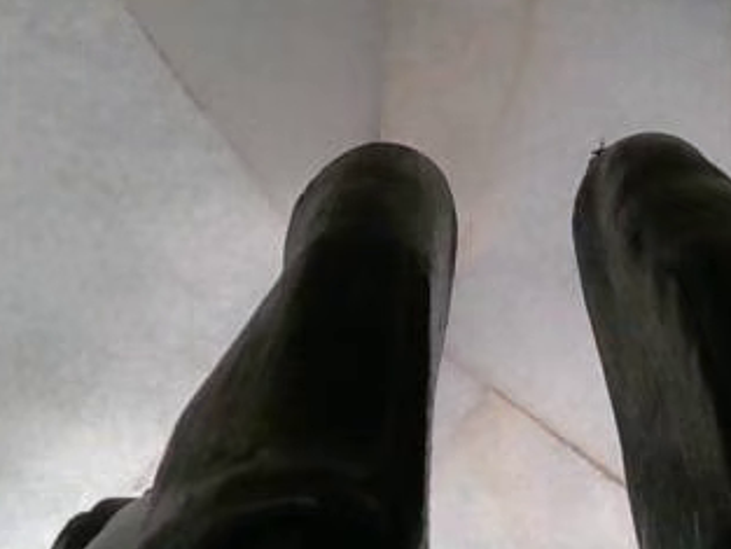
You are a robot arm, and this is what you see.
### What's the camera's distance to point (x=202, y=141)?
63.9 centimeters.

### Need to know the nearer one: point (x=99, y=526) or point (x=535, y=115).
Point (x=99, y=526).

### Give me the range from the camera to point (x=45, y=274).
64.5 centimeters.

